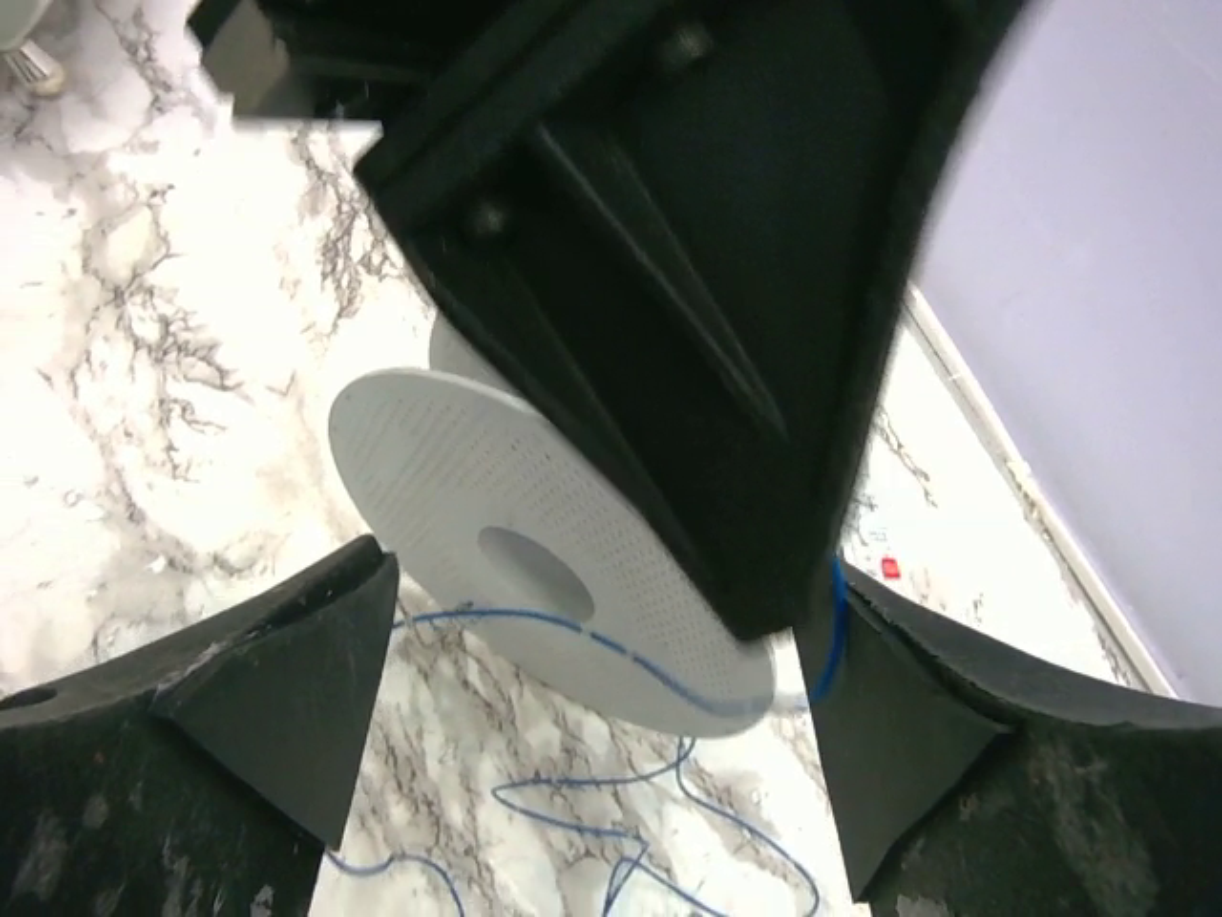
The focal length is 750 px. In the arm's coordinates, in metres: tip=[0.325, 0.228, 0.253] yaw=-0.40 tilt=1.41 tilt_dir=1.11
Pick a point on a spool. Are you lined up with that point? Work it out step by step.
Spool: at (493, 514)
Going straight down, the gripper lands at: (587, 562)
Gap right in the picture ~ -0.004 m
Gap up in the picture ~ 0.063 m
Picture right, in the arm's axes = (cos(yaw), sin(yaw)) = (cos(-0.40), sin(-0.40)) = (0.921, -0.389)
Picture up, in the arm's axes = (-sin(yaw), cos(yaw)) = (0.389, 0.921)
Move = gap right * picture right + gap up * picture up = -0.004 * (0.921, -0.389) + 0.063 * (0.389, 0.921) = (0.021, 0.060) m
Target = tip + move = (0.325, 0.228) + (0.021, 0.060) = (0.346, 0.288) m
Length of the move = sqrt(0.021**2 + 0.060**2) = 0.064 m
Lined up (within 0.02 m)? 0.064 >= 0.02, so no
